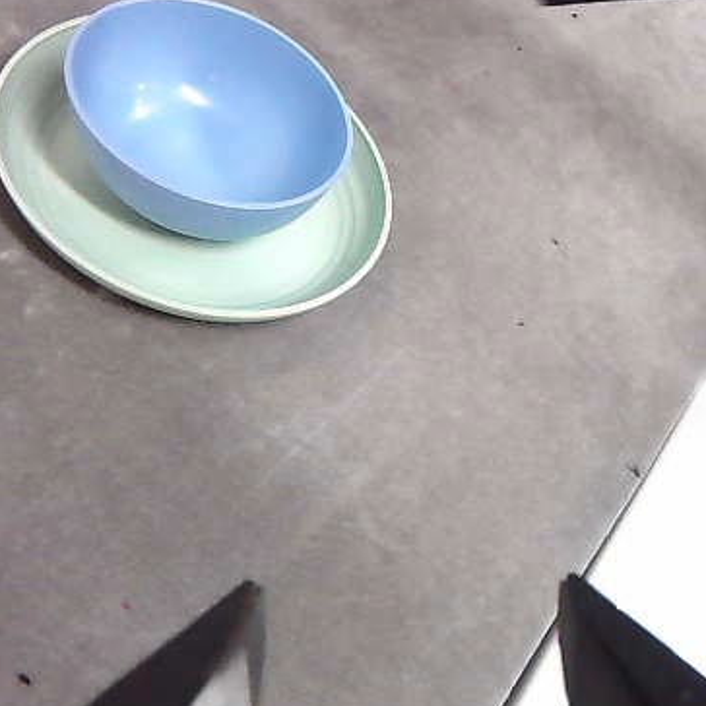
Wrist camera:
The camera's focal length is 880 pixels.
<question>Which side of the image centre has room free of the blue bowl at (216, 125), right or left?</question>
<answer>right</answer>
<question>Of right or left, which half of the picture contains the blue bowl at (216, 125)?</question>
<answer>left</answer>
